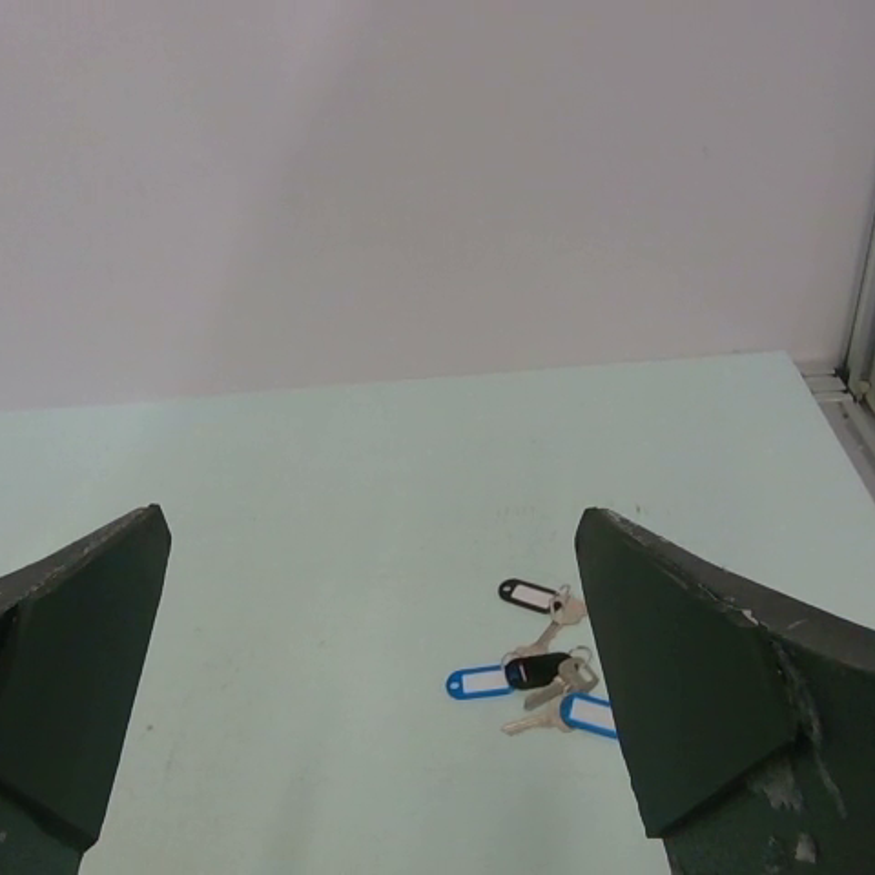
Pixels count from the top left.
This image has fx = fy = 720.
In this image, should the gripper shift left or right to narrow the gap between itself and the blue tag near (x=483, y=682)?
right

Assess: does a 58 mm forward motion of the gripper leave the fingertips short of the blue tag? True or false?
true

Could the fingertips reach the key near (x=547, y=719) only by traveling more than 160 mm in a straight line? True or false?
true

